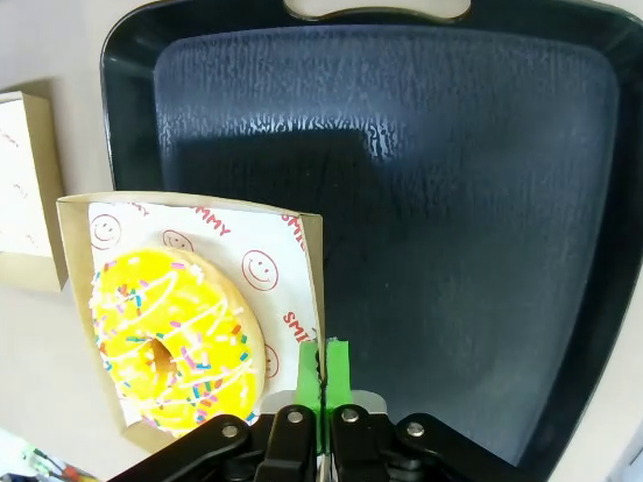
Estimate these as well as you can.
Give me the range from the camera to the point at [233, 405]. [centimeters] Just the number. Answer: 15.9
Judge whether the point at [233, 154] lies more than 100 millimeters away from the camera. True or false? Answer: true
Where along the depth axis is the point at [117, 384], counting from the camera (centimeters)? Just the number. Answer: 16.7
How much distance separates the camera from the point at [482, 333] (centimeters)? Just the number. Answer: 23.5
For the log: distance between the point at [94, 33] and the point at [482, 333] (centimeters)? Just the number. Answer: 30.1
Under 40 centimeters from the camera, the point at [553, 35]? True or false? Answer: true
